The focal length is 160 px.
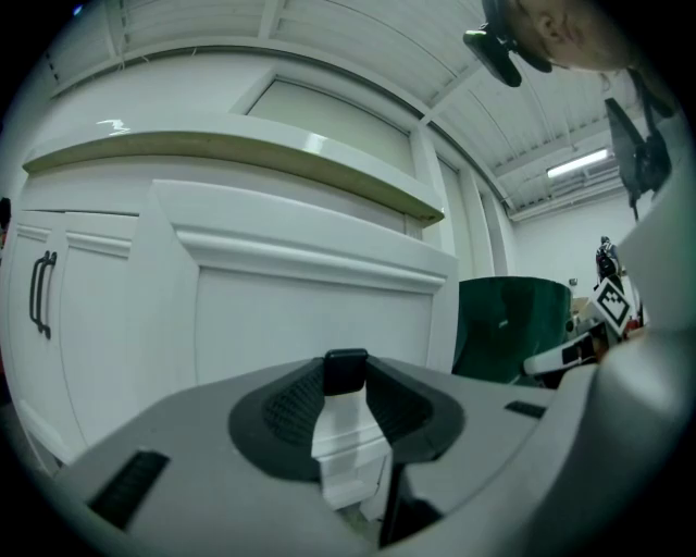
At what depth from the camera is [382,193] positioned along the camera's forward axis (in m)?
0.236

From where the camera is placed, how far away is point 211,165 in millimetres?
149

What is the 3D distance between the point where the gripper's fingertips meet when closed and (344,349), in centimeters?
1.2

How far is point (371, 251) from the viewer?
0.439 ft

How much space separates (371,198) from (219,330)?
0.857 ft

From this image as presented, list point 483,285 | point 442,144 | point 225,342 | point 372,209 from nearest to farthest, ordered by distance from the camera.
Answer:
point 225,342 < point 372,209 < point 483,285 < point 442,144

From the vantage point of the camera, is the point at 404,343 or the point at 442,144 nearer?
the point at 404,343

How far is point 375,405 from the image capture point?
0.092 metres

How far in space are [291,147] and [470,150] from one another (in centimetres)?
284.7

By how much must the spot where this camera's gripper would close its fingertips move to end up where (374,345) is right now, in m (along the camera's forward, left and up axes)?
(0.029, -0.016, -0.006)

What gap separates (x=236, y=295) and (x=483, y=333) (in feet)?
2.582

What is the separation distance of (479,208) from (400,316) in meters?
2.453

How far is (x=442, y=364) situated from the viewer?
0.514 feet

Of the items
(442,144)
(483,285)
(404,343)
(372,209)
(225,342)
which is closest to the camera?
(225,342)

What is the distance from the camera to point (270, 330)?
111 mm

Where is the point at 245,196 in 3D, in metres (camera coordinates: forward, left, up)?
(0.101, 0.074, 0.060)

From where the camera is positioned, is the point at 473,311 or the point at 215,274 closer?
the point at 215,274

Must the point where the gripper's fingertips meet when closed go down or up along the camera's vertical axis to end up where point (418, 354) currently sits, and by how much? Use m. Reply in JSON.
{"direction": "down", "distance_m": 0.024}

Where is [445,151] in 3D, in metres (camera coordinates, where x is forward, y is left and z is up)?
(1.686, -1.311, 1.707)

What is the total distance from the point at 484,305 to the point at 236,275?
2.389ft

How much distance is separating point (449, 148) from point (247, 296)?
8.879ft

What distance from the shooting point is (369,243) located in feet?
0.437

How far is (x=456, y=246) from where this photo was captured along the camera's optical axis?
5.061ft

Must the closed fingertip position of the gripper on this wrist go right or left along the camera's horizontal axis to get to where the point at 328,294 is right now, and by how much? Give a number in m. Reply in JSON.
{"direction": "left", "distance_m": 0.023}

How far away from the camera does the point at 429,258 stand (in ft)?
0.513

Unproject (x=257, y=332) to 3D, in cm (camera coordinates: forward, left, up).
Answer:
(10.8, 6.6, -3.9)

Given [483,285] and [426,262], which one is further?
[483,285]
